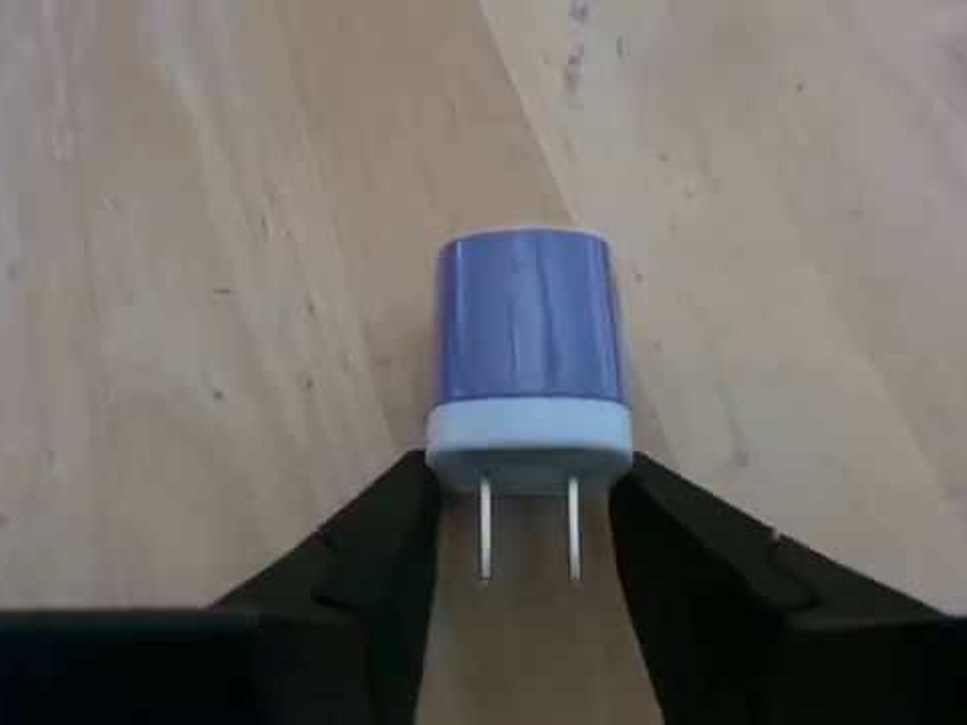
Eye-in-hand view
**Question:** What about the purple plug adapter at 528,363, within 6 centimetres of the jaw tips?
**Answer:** yep

